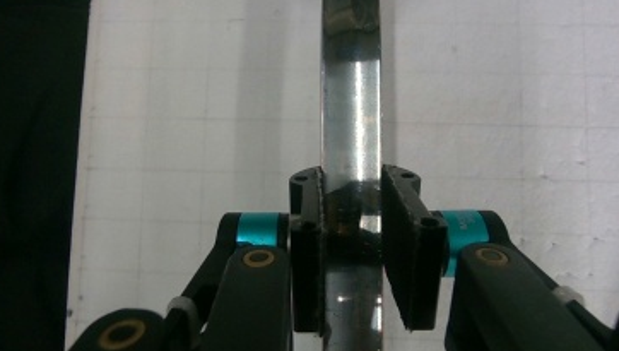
Which one is deeper in the image, the spot at pixel [327, 86] or the spot at pixel [141, 288]?

spot at pixel [141, 288]

Report the depth value at the spot at pixel [467, 257]. Answer in cm.

6.6

I want to know how far the spot at pixel [618, 136] is from the camera. Answer in cm.

13.5

Give me the range from the camera to the spot at pixel [151, 4]. Answer in cm.

15.2

How distant is the spot at pixel [513, 48] from the spot at pixel [151, 4] in cm?

14.3

From where this photo was taken, how far away is the spot at pixel [153, 57] in cm?

14.9

